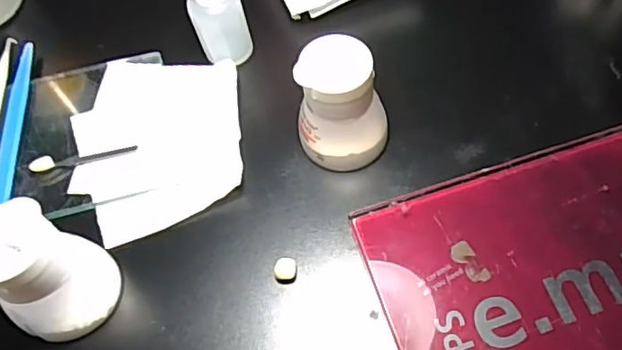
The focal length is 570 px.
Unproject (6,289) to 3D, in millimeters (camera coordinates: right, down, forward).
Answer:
(-126, 49, 255)

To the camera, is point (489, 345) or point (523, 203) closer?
point (489, 345)

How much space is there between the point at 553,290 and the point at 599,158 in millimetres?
85

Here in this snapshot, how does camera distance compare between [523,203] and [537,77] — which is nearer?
[523,203]

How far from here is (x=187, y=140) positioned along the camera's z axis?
347mm

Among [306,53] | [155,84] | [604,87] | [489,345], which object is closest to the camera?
[489,345]

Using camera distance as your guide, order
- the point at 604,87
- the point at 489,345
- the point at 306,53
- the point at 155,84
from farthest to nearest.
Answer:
the point at 155,84
the point at 604,87
the point at 306,53
the point at 489,345

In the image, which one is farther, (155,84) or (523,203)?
(155,84)

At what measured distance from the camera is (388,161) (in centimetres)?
32.5

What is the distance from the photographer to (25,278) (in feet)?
0.827

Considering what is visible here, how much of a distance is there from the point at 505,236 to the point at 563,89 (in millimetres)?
113

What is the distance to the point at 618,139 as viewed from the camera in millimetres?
310

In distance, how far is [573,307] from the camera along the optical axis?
0.868 ft

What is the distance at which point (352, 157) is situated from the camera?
316mm

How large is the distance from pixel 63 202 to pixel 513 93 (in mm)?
268

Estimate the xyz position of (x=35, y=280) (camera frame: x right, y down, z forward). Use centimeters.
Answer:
(-11.4, 4.5, 25.5)

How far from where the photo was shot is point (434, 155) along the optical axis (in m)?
0.325

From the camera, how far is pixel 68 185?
1.111ft

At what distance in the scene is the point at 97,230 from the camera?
321 mm

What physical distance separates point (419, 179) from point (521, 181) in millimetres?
56

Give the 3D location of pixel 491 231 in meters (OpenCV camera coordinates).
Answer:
(0.095, 0.029, 0.288)

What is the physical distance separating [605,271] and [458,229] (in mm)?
78

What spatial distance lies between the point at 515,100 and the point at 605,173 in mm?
72
